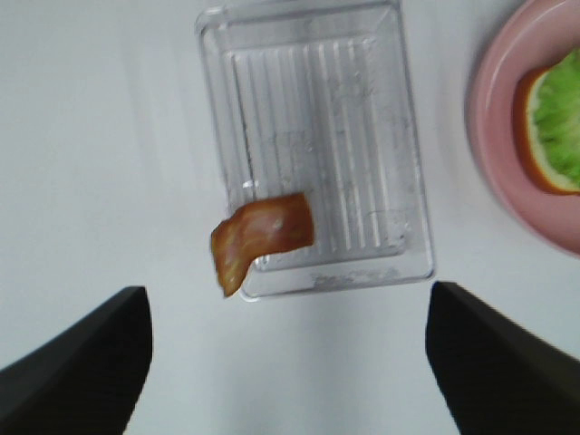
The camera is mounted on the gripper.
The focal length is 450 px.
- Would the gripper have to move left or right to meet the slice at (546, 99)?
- Right.
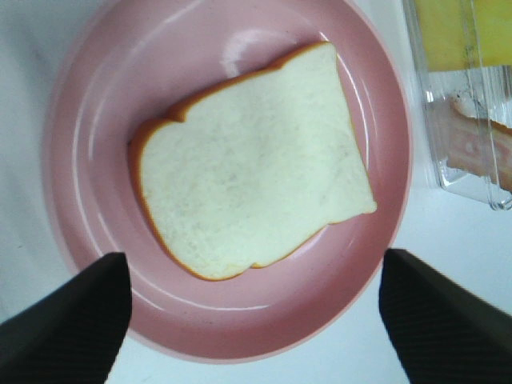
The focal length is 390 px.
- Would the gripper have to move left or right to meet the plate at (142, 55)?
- Left.
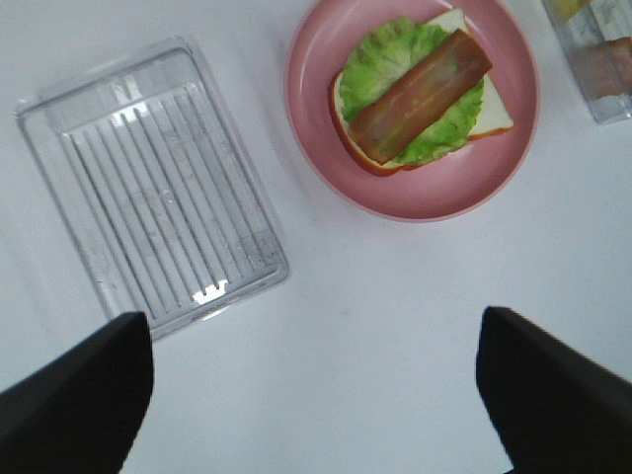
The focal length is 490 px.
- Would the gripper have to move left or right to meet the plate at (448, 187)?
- Right.
